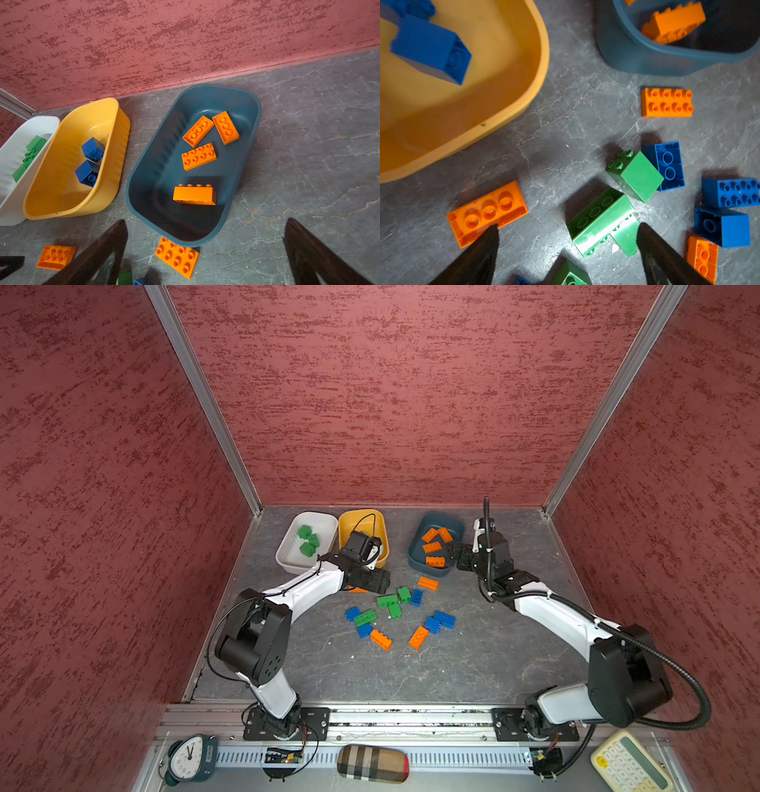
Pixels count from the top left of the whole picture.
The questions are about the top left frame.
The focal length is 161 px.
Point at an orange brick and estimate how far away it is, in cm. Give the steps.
Position in the image: (176, 256)
Endpoints: (156, 251), (195, 264)
Apparent span = sqrt((195 - 156)**2 + (264 - 251)**2) = 41 px
Real span ~ 6.3 cm
Distance = focal length * real span / apparent span = 161 * 6.3 / 41 = 24.7 cm
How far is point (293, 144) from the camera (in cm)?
27.8
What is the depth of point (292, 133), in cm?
28.8
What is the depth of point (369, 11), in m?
0.304
